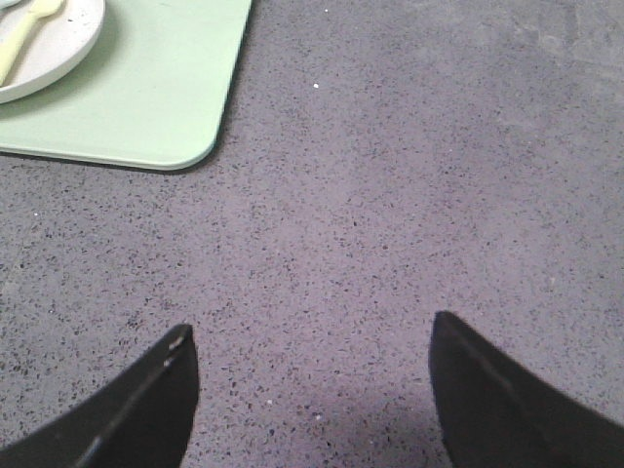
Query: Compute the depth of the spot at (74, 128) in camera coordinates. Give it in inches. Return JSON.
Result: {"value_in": 14.4}
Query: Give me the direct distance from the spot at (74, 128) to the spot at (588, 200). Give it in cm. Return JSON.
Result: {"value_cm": 39.0}
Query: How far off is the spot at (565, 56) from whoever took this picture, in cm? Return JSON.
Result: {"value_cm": 46.1}
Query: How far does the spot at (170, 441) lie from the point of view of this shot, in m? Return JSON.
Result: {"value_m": 0.092}
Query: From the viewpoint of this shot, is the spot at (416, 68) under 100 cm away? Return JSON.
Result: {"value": true}
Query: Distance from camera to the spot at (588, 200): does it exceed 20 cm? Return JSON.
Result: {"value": true}
